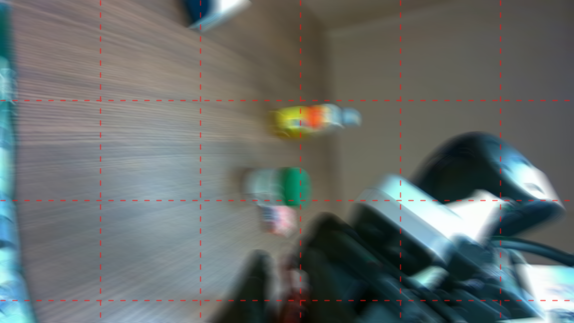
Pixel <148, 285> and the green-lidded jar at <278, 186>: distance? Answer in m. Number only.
0.226

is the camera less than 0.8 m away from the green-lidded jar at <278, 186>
yes

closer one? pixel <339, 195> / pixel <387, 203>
pixel <387, 203>

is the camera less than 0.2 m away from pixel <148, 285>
no

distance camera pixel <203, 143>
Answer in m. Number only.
0.402

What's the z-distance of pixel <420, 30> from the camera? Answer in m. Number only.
0.904

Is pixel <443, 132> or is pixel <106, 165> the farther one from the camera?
pixel <443, 132>

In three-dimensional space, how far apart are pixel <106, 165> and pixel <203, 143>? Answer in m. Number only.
0.142

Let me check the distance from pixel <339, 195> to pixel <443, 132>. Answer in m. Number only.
0.382

